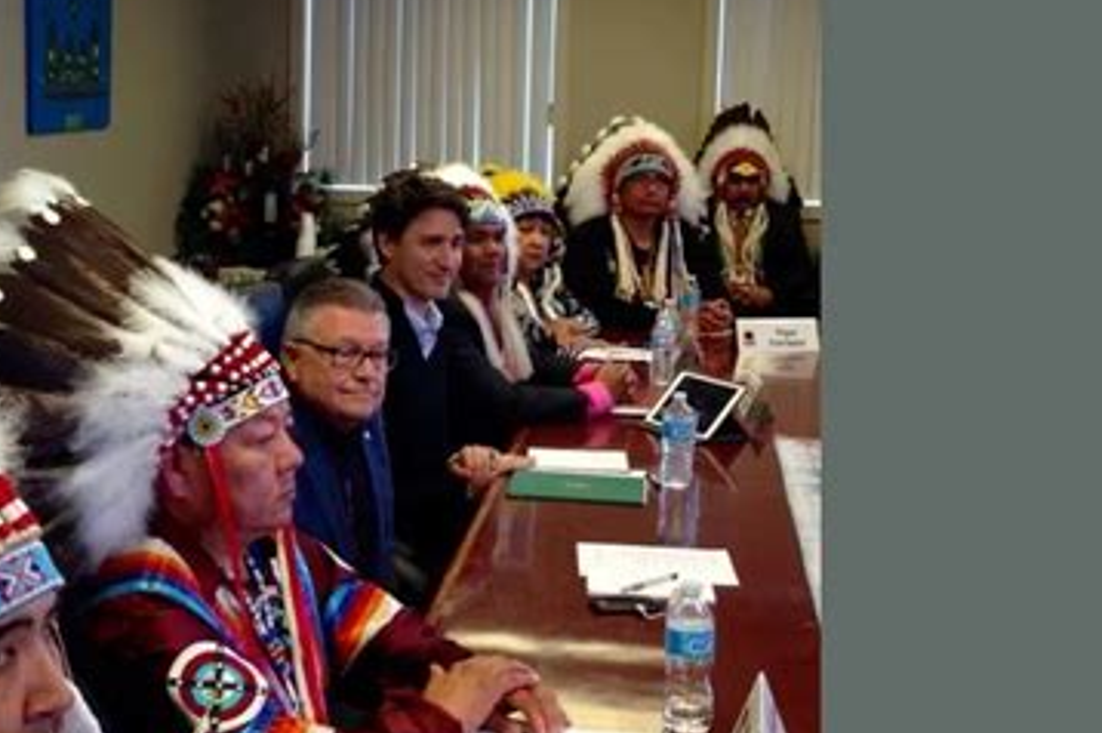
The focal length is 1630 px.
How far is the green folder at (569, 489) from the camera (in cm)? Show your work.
Endpoints: (506, 485), (649, 488)
Actual size ≈ 24.2 cm
Size in the image = √((649 - 506)² + (488 - 485)²) = 143 px
Distance from the camera = focal length · actual size / size in the image = 1630 · 24.2 / 143 = 275.8 cm
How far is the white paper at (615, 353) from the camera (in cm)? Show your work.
Endpoints: (581, 352), (651, 355)
Actual size ≈ 18.1 cm
Size in the image = √((651 - 581)² + (355 - 352)²) = 70 px
Distance from the camera = focal length · actual size / size in the image = 1630 · 18.1 / 70 = 421.5 cm
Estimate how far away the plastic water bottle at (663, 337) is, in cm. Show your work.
Endpoints: (665, 299), (665, 385)
Actual size ≈ 20.5 cm
Size in the image = 385 - 299 = 86 px
Distance from the camera = focal length · actual size / size in the image = 1630 · 20.5 / 86 = 388.5 cm
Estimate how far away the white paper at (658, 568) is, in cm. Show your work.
Endpoints: (577, 571), (737, 574)
Actual size ≈ 22.4 cm
Size in the image = √((737 - 577)² + (574 - 571)²) = 160 px
Distance from the camera = focal length · actual size / size in the image = 1630 · 22.4 / 160 = 228.2 cm
